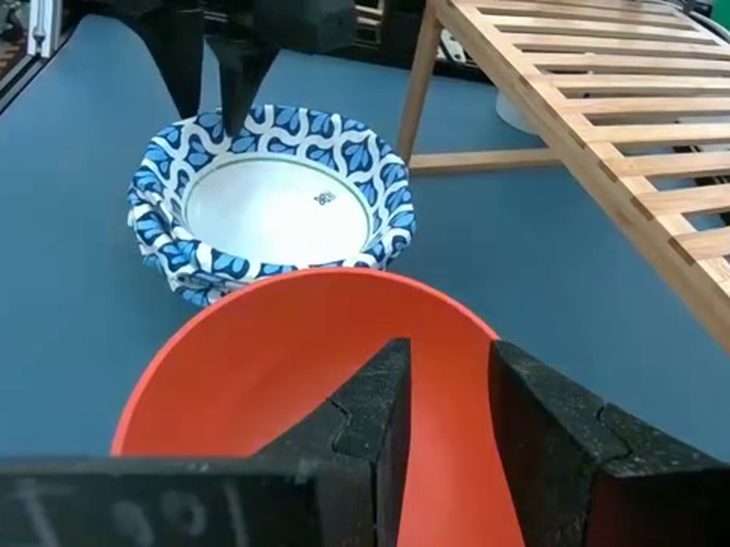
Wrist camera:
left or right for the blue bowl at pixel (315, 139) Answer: Left.
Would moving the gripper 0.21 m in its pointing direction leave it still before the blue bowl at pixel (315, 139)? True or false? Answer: True.
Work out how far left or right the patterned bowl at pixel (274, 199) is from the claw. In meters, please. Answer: 0.108 m left.
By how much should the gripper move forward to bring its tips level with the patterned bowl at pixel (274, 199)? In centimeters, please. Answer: 27.8 cm.
